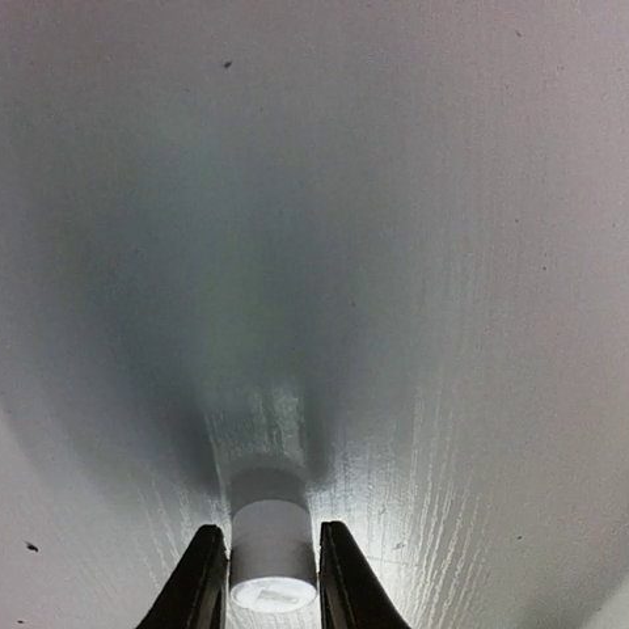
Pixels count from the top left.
Operator: Please report the distance between the lens and the small white cap near (269, 524). Use millimeters. Number only.
Robot: 85
Operator: Tell me the horizontal and vertical moves to align the end effector with the small white cap near (269, 524). Use millimeters.
Robot: 1 left, 12 up
